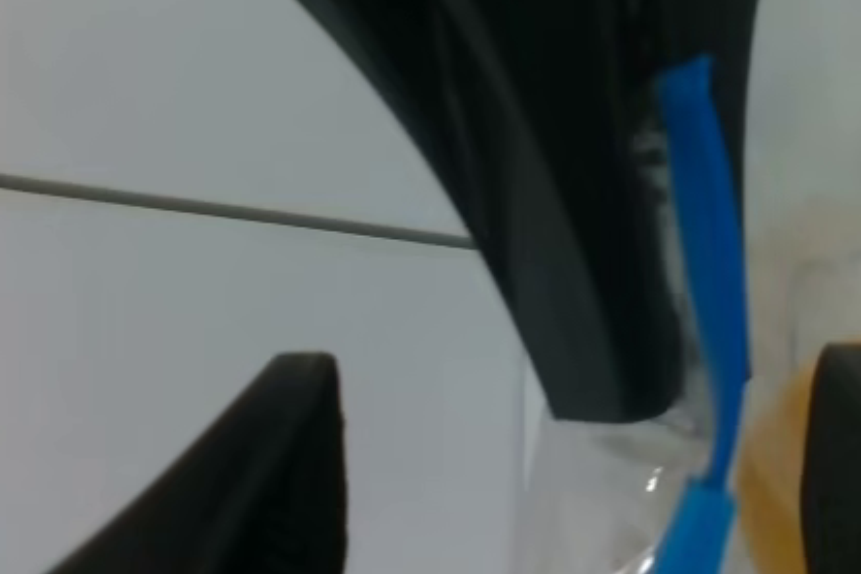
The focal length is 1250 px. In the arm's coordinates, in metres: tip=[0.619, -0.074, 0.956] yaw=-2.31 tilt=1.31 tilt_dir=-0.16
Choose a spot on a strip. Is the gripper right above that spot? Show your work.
Strip: at (705, 232)
Going straight down, the gripper lands at: (599, 443)
Error right in the image ~ 0.019 m
Error up in the image ~ 0.015 m
Image right, in the arm's axes = (cos(yaw), sin(yaw)) = (cos(-2.31), sin(-2.31)) = (-0.674, -0.739)
Image up, in the arm's axes = (-sin(yaw), cos(yaw)) = (0.739, -0.674)
Move = error right * image right + error up * image up = 0.019 * (-0.674, -0.739) + 0.015 * (0.739, -0.674) = (-0.002, -0.024) m
Goal = tip + move = (0.619, -0.074) + (-0.002, -0.024) = (0.617, -0.098) m
Distance to move = sqrt((-0.002)**2 + (-0.024)**2) = 0.024 m
Lined up (within 0.02 m)? 0.024 >= 0.02, so no
